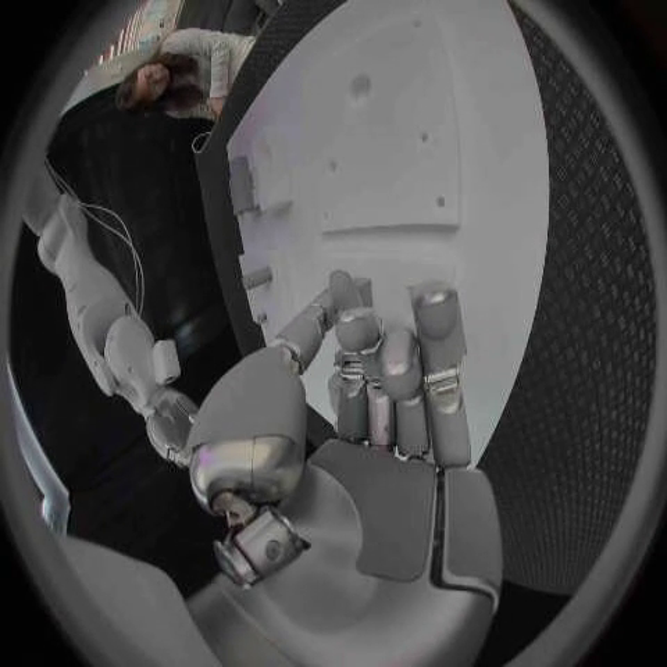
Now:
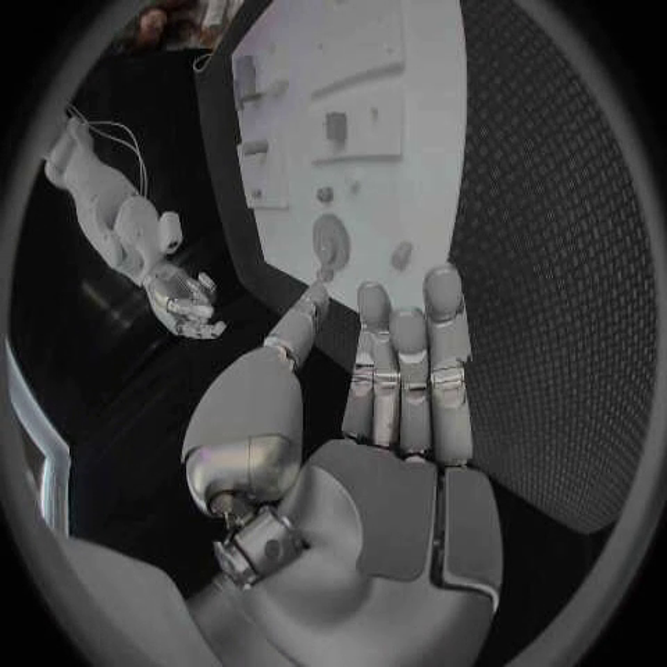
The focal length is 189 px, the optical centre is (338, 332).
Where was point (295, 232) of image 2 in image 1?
[308, 369]
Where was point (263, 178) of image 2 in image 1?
[269, 305]
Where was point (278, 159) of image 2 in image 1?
[285, 294]
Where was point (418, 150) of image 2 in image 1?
[470, 343]
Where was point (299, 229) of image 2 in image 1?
[312, 369]
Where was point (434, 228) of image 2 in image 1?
[474, 422]
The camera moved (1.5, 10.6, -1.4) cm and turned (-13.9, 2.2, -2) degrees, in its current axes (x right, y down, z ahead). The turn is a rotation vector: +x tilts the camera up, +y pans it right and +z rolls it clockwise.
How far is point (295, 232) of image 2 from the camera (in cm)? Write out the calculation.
Match in image 1: (308, 369)
Lens distortion: too large to triangulate
Estimated depth ≈ 28.9 cm
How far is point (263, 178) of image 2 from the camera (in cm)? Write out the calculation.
Match in image 1: (269, 305)
Lens distortion: too large to triangulate
Estimated depth ≈ 25.7 cm
